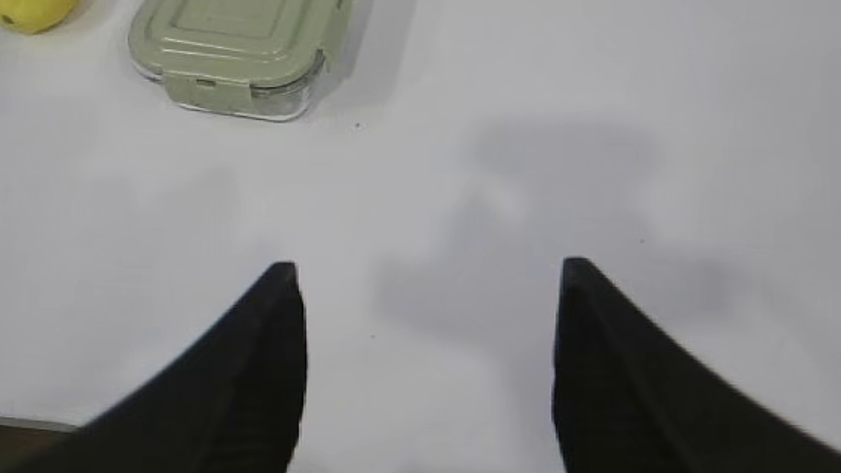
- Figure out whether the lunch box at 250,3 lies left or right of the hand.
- left
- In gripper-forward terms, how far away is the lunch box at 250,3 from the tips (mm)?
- 302 mm
